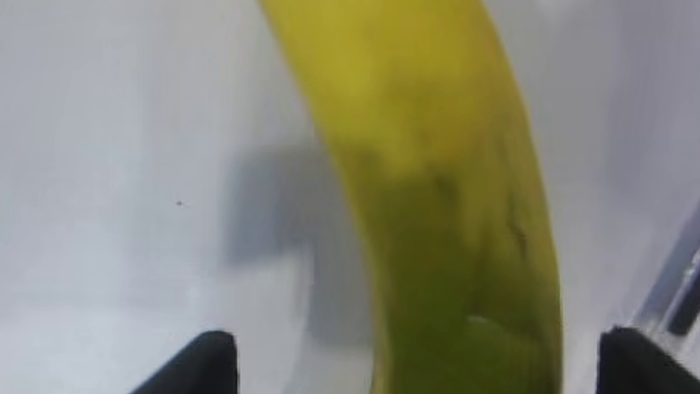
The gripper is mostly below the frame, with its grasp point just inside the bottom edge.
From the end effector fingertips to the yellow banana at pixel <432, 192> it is 1.3 inches.
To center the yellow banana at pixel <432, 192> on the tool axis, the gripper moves 0.1 inches right and 1.2 inches up.
